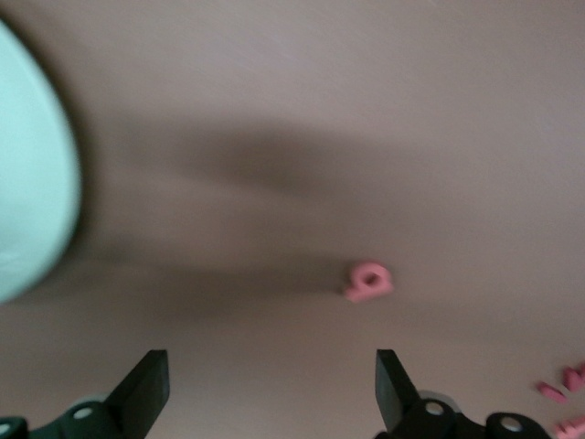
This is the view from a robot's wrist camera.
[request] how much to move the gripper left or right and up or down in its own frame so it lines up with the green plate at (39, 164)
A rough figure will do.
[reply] 0.14 m to the left; 0.09 m up
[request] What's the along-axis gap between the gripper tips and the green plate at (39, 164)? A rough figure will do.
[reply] roughly 0.05 m
